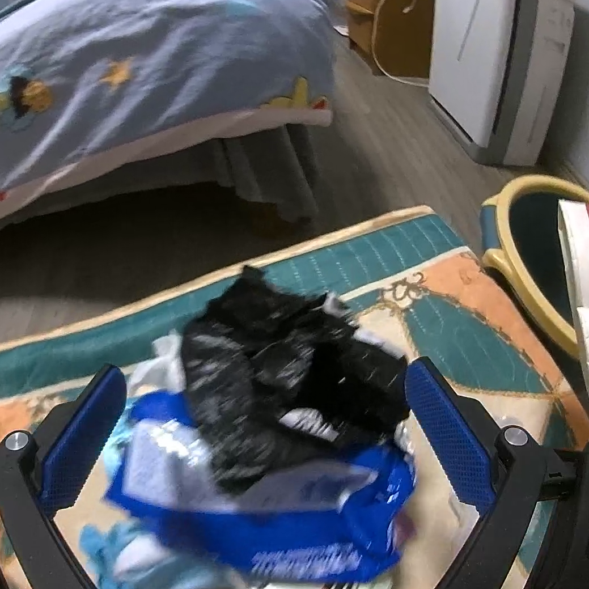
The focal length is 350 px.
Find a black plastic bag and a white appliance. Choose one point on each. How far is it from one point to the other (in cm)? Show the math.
Black plastic bag: at (284, 388), depth ≈ 13.8 cm
White appliance: at (508, 66), depth ≈ 55.8 cm
Difference across the image ≈ 75.0 cm
Depth difference = 55.8 − 13.8 = 42.0 cm
Straight-line distance = √(difference across the image² + depth difference²) = √(75.0² + 42.0²) = 86.0 cm
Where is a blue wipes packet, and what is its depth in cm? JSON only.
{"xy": [316, 521], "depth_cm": 13.2}
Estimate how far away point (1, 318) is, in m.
0.596
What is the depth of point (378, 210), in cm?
68.8
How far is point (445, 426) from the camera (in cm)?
8.0
